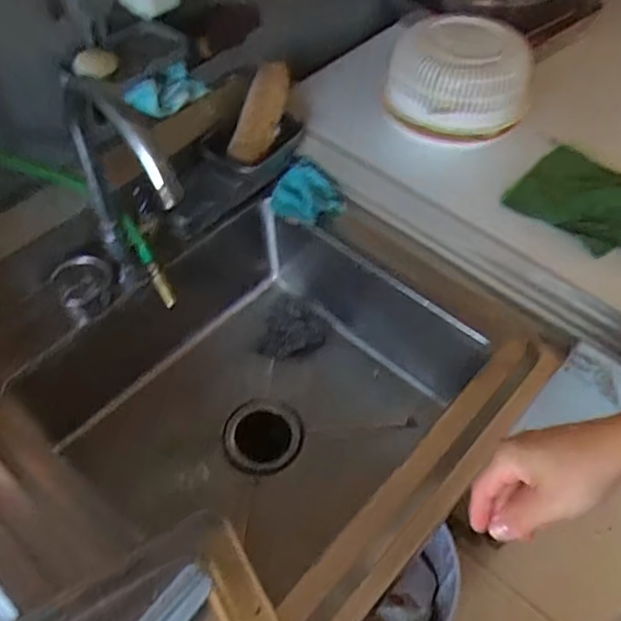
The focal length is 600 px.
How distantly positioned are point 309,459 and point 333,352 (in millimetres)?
203

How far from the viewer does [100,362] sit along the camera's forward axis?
120.6 cm

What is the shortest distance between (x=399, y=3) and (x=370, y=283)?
0.47 metres

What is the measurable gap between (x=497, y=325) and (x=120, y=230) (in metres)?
0.51

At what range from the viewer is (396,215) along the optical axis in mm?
839

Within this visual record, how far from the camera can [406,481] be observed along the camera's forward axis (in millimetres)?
665

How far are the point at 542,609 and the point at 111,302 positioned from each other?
1.14 metres

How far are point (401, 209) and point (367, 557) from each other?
0.45 metres

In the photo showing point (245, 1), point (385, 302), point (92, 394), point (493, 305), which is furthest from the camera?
point (92, 394)

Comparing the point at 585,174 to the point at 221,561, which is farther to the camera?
the point at 585,174

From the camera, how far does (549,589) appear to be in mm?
1316

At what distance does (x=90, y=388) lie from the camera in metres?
1.24

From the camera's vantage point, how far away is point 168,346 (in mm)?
1188

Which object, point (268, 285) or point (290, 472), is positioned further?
point (268, 285)

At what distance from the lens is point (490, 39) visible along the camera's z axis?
80.0 cm

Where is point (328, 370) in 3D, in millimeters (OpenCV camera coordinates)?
(31, 105, 1056)

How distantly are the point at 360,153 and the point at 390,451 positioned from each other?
0.43 meters

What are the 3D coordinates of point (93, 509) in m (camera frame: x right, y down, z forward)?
(-0.209, 0.193, 0.580)

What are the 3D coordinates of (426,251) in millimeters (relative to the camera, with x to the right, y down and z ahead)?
(162, -82, 837)

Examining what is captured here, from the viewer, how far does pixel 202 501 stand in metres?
0.85

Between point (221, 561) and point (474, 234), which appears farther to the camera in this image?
point (474, 234)

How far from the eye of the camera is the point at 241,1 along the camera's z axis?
728 millimetres

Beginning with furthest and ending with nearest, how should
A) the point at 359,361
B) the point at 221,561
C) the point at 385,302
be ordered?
1. the point at 359,361
2. the point at 385,302
3. the point at 221,561
